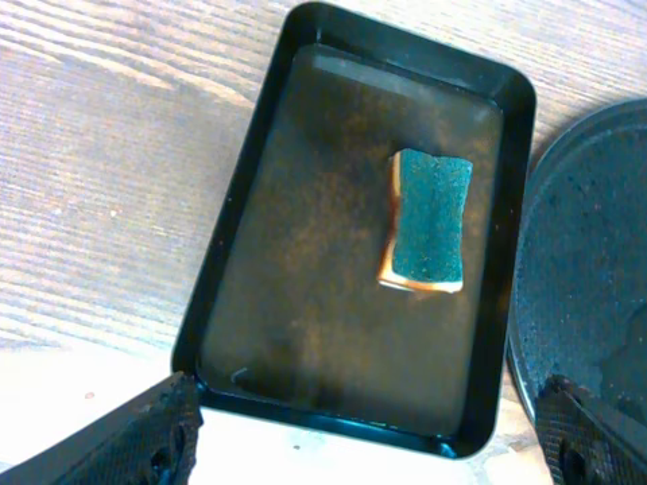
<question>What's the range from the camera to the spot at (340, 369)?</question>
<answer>Around 28.4 centimetres</answer>
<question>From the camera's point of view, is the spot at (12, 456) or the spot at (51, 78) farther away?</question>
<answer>The spot at (51, 78)</answer>
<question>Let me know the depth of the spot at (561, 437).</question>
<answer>Around 8.1 centimetres</answer>
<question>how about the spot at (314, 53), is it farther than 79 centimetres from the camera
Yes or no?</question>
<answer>No</answer>
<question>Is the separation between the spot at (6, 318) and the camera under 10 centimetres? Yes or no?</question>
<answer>No</answer>
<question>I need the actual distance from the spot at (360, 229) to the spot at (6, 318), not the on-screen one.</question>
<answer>Around 22.1 centimetres</answer>
